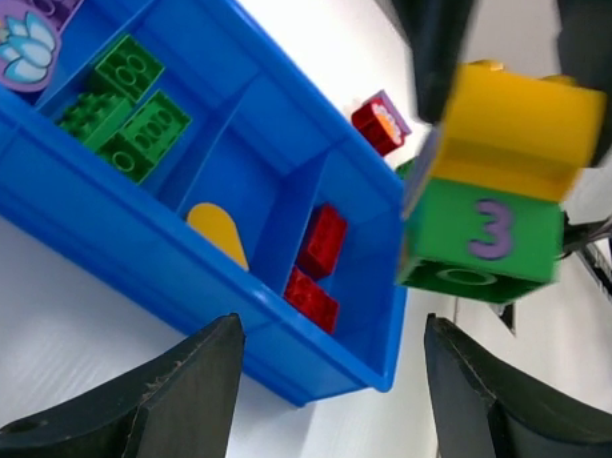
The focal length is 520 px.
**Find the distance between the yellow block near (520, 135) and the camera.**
4.3 in

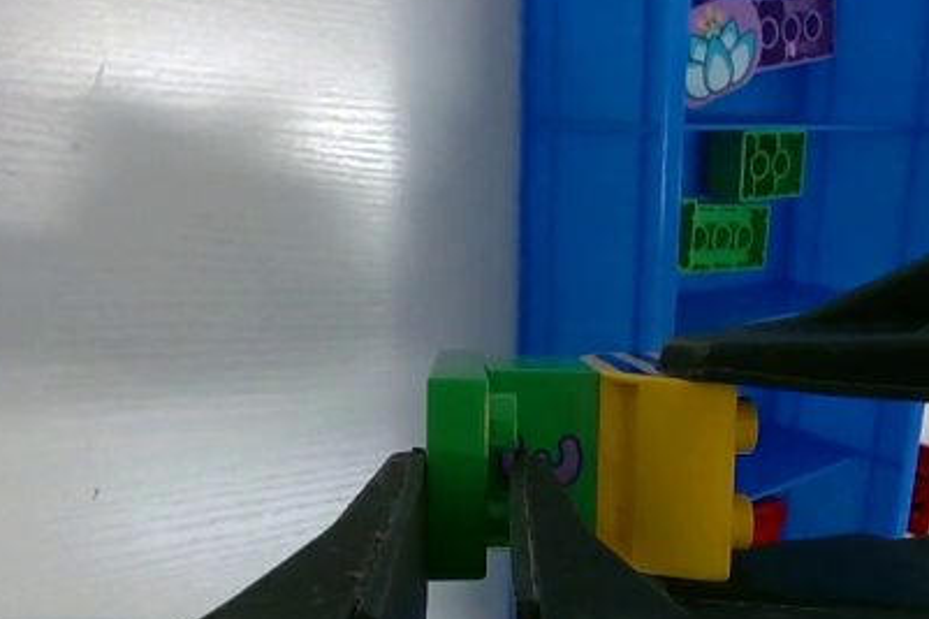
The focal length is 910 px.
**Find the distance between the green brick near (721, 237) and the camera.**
17.1 in

